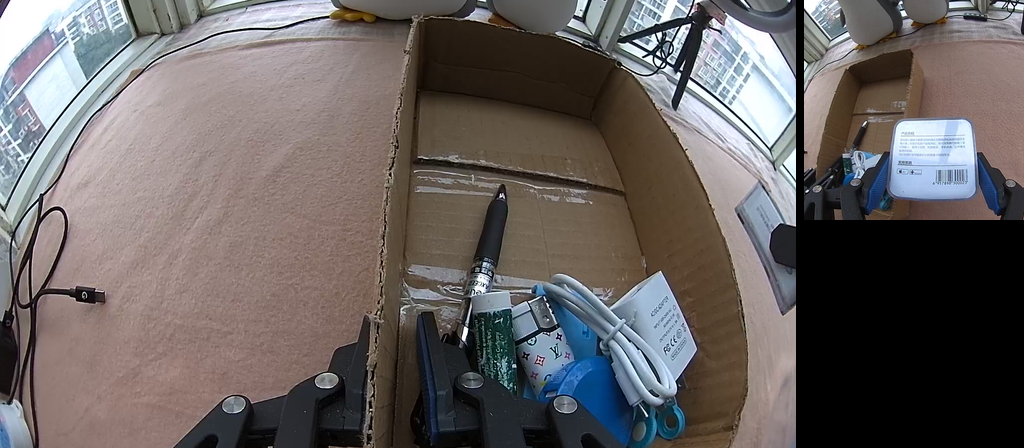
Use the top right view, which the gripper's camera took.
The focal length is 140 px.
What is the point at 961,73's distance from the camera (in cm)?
25.1

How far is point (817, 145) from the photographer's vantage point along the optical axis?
314 mm

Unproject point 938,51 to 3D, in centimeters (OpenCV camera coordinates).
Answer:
(5.3, -13.1, 29.6)

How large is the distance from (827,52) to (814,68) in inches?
3.96

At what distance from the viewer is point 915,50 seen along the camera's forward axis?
0.321m

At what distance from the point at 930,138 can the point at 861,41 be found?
1.363 ft

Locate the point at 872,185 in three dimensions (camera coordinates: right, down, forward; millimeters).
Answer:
(-26, 44, 74)

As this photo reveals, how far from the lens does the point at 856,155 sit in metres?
0.212

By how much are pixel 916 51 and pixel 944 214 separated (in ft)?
1.088

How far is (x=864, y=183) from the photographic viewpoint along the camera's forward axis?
7.4 centimetres

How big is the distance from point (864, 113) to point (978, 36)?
12.28 inches

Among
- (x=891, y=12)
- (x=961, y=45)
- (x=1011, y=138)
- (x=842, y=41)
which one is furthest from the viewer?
(x=842, y=41)

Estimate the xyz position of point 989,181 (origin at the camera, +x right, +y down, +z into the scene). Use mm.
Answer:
(45, 43, 70)

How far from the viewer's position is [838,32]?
1.765 feet

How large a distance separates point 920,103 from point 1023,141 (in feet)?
0.595

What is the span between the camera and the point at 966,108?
220 millimetres

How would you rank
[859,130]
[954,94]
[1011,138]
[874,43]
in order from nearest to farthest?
[1011,138] → [954,94] → [859,130] → [874,43]

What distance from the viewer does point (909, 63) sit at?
0.253 meters

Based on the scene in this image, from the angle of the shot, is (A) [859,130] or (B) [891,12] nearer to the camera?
(A) [859,130]

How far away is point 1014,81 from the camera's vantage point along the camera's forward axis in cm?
20.7

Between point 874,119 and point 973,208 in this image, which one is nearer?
point 973,208

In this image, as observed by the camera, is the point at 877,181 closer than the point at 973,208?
Yes

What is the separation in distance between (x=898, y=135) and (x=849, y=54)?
1.491ft
